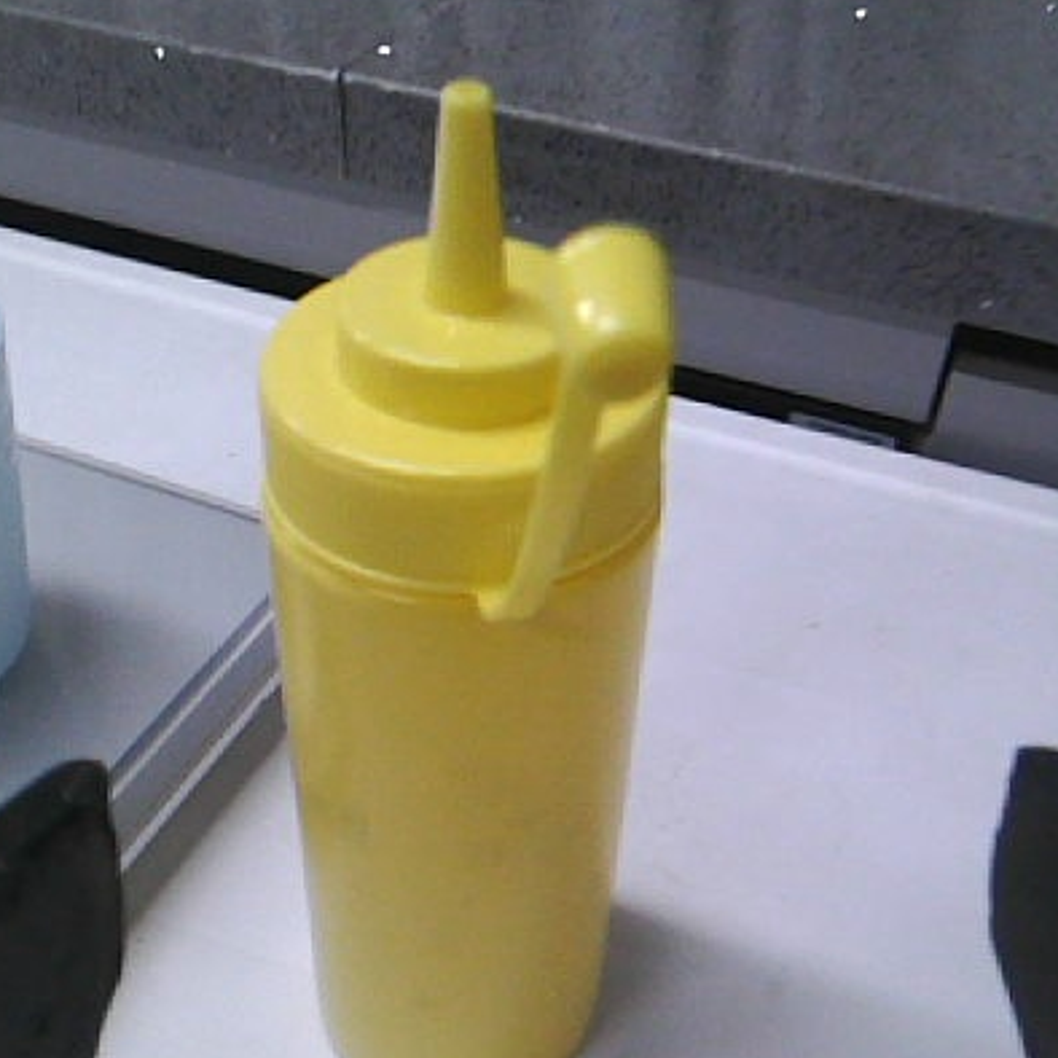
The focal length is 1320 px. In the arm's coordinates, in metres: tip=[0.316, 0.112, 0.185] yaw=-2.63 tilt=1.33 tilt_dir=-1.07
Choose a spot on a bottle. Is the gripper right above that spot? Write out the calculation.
Bottle: pixel (463, 390)
Where the gripper would land: below the picture
Error right in the picture ≈ -0.017 m
Error up in the picture ≈ 0.075 m
Picture right, in the arm's axes = (cos(yaw), sin(yaw)) = (cos(-2.63), sin(-2.63)) = (-0.872, -0.490)
Picture up, in the arm's axes = (-sin(yaw), cos(yaw)) = (0.490, -0.872)
Move = error right * picture right + error up * picture up = -0.017 * (-0.872, -0.490) + 0.075 * (0.490, -0.872) = (0.052, -0.057) m
Goal = tip + move = (0.316, 0.112) + (0.052, -0.057) = (0.368, 0.055) m
Length of the move = sqrt(0.052^2 + (-0.057)^2) = 0.077 m
Lined up (within 0.02 m)? 0.077 >= 0.02, so no
